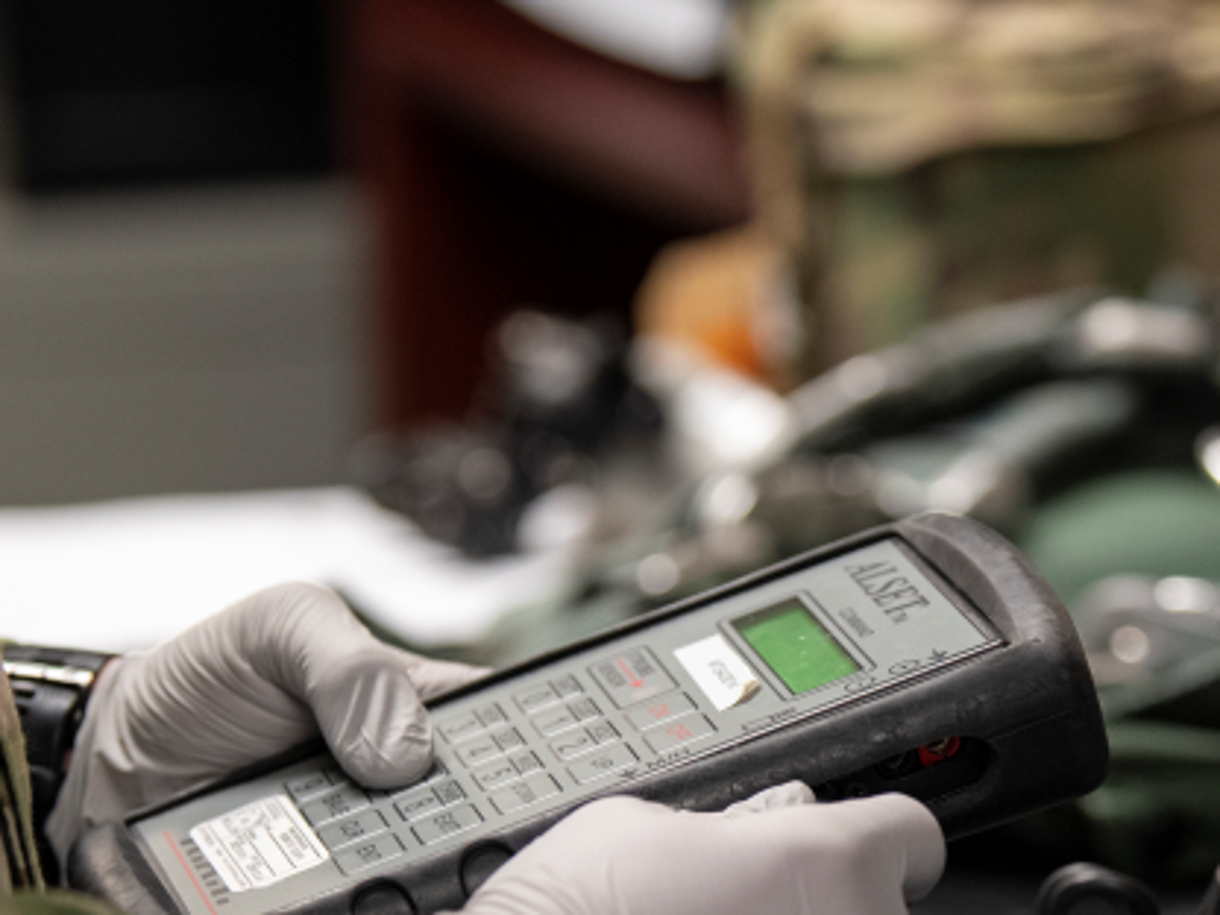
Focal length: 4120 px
Could you estimate how far the black device casing @ (825, 752) is from the camera?
(A) 414 millimetres (B) 859 millimetres (C) 96 millimetres (D) 199 millimetres
Answer: (B) 859 millimetres
Is it more than 2000 millimetres from the camera to the handheld electronic tester @ (667, 725)?
(A) Yes (B) No
Answer: (B) No
Work out how far the spot at pixel (711, 863) is from the camera's viewpoint.
(A) 787 millimetres (B) 495 millimetres
Answer: (A) 787 millimetres
